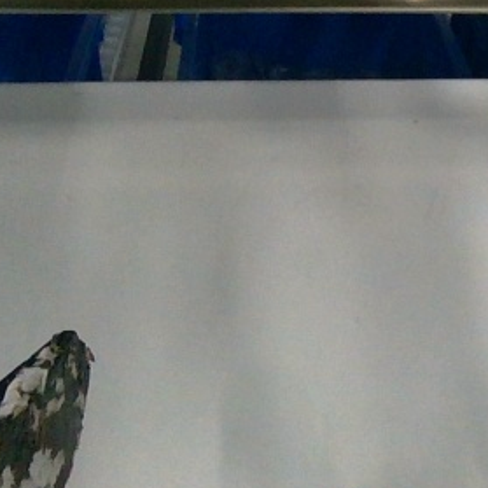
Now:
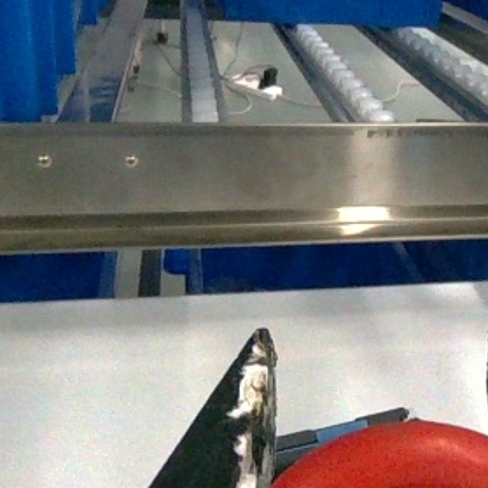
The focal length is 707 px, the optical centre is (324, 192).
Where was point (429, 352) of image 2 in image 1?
[421, 183]
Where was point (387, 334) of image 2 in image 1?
[364, 153]
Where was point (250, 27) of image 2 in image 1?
out of view
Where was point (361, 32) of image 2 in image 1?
out of view
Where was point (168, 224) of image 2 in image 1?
out of view
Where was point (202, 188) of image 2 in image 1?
out of view
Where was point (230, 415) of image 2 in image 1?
on the gripper
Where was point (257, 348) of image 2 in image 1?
on the gripper
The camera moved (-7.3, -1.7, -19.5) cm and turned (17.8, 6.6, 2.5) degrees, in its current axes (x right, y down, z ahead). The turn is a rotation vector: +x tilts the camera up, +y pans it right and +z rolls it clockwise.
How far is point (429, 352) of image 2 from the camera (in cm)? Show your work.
Match in image 1: (421, 183)
Lens distortion: small
Without the rotation = (421, 183) rotated by (-17.8, -6.6, -2.5) degrees = (345, 406)
Shift in x = 345 - 429 = -84 px
Pixels from centre = 345 - 324 = 21 px
Depth = (focal length * move right - pixels from centre * move ahead) / shift = (707 * (-7.3) - 21 * (-19.5)) / (-84) = (-5161.1 - (-409.5)) / (-84) = -4751.6 / (-84) = 56.6 cm
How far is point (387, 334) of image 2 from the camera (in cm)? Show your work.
Match in image 1: (364, 153)
Lens distortion: small
Without the rotation = (364, 153) rotated by (-17.8, -6.6, -2.5) degrees = (285, 377)
Shift in x = 285 - 387 = -102 px
Pixels from centre = 285 - 324 = -39 px
Depth = (focal length * move right - pixels from centre * move ahead) / shift = (707 * (-7.3) - (-39) * (-19.5)) / (-102) = (-5161.1 - 760.5) / (-102) = -5921.6 / (-102) = 58.1 cm
